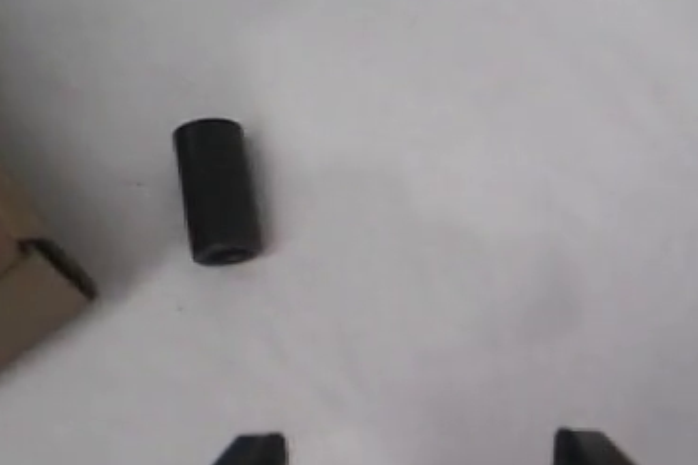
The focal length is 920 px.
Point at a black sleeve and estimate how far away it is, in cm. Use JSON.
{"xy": [216, 192], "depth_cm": 24.9}
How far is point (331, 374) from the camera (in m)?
0.254
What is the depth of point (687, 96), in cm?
29.4
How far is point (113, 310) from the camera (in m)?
0.251
